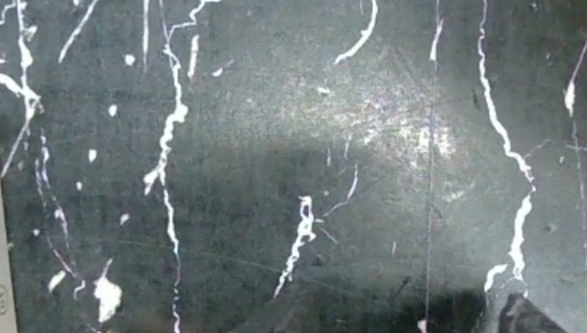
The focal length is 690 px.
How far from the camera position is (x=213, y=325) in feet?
0.511

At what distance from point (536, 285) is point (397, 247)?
3.4 cm

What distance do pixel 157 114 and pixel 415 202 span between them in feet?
0.194

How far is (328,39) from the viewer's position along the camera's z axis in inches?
6.14

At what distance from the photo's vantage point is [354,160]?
0.155m

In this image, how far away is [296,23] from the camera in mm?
156

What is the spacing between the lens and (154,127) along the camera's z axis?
0.157 metres

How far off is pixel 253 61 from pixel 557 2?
0.230ft

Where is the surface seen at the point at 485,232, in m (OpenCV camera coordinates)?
(0.044, 0.015, 0.154)

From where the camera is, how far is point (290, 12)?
0.513 ft

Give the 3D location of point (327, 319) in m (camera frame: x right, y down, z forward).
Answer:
(0.008, 0.034, 0.155)

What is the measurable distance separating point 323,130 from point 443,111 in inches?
1.08

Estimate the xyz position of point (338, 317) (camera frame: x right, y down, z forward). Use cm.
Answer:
(1.0, 3.4, 15.5)

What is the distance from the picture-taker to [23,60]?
6.22 inches

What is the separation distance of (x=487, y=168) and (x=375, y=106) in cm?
2.9

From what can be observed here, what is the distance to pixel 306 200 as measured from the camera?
0.155 m

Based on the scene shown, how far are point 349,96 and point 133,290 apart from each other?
6.3cm

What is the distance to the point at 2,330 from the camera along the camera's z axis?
14.8 centimetres
